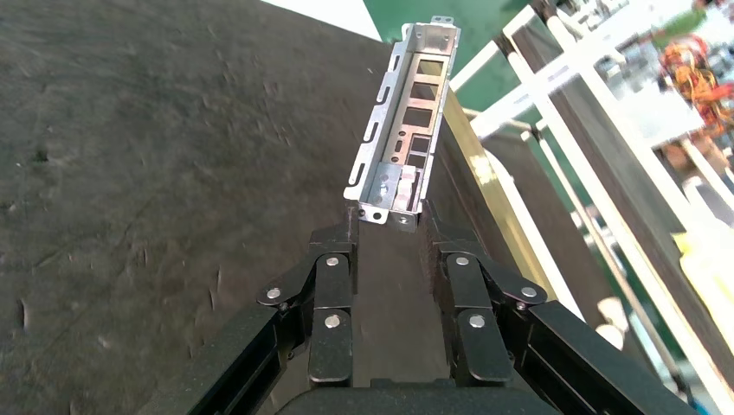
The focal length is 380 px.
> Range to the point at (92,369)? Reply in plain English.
The distance between the camera and the point at (92,369) comes out to 0.127 m.
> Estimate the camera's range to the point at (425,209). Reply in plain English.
Along the camera's viewing axis, the point at (425,209) is 0.159 m out.
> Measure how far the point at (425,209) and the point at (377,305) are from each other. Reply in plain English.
The point at (377,305) lies at a distance from the point at (425,209) of about 0.096 m.
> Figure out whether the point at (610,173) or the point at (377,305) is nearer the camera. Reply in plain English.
Between the point at (377,305) and the point at (610,173), the one that comes first in depth is the point at (377,305).
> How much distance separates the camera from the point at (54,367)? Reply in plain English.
The z-distance from the camera to the point at (54,367) is 0.122 m.
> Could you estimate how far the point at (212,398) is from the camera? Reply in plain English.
The range from the camera to the point at (212,398) is 0.076 m.
